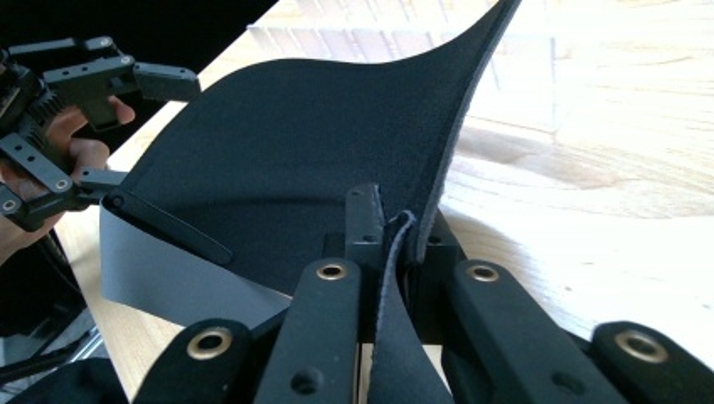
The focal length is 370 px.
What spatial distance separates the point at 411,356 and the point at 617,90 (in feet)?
0.794

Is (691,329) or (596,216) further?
(596,216)

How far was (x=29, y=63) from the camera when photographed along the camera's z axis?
0.712 feet

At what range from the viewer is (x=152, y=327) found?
262 millimetres

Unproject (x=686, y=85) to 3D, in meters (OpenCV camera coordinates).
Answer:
(0.188, -0.067, 0.207)

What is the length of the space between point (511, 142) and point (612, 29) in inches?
4.69

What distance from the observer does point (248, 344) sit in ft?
0.191

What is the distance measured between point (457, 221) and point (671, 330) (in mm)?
105

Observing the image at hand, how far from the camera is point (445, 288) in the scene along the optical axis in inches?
2.99

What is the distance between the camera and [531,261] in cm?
18.6

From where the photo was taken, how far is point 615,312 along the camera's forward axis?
0.524 feet

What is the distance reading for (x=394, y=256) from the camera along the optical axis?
80 mm

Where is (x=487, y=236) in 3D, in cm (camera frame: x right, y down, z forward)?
(7.3, 1.9, 20.3)

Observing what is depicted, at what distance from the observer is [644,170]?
0.189 metres

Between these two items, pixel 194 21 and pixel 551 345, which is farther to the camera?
pixel 194 21

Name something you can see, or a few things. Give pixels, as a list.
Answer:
- fabric (295, 152)
- grey band (159, 278)

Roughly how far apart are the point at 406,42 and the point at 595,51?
132mm

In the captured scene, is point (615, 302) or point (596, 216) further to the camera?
point (596, 216)
